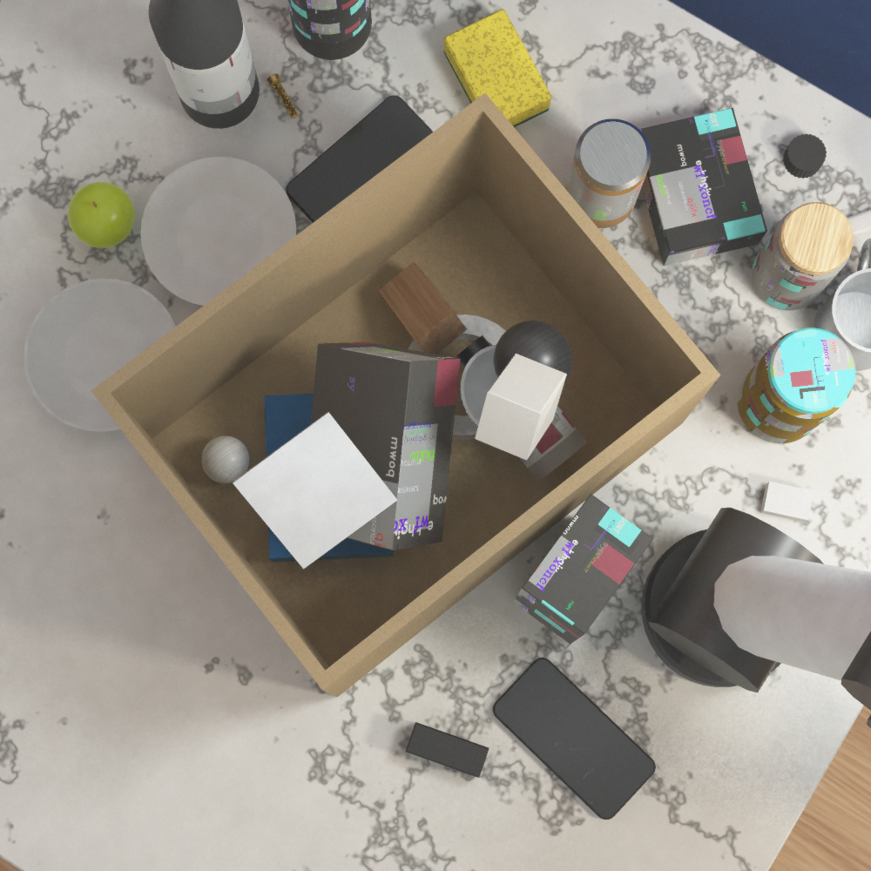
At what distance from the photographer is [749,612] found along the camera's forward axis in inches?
54.57

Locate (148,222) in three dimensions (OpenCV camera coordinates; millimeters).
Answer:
(-265, -197, 1650)

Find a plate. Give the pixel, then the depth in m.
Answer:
(89,346), 1.642 m

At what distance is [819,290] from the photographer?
5.210 feet

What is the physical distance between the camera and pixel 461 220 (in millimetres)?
1665

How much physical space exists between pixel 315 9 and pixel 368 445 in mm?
400

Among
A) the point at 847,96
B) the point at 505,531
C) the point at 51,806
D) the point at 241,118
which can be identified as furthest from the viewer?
the point at 847,96

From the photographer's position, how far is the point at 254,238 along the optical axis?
166.0cm

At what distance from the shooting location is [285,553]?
5.186 feet

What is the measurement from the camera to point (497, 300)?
5.419 feet

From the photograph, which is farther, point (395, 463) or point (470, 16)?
point (470, 16)

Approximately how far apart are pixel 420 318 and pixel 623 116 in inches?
11.48

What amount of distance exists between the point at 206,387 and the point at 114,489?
0.13 meters

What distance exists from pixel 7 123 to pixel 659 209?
0.62m

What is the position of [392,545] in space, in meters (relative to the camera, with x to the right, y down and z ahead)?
(-0.036, 0.091, 1.473)

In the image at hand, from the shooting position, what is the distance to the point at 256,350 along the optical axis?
161.5 cm

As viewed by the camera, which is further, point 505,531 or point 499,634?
point 499,634

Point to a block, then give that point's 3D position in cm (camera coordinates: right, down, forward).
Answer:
[447, 749], at (1.0, 27.4, 155.9)

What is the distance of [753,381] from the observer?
1549 millimetres
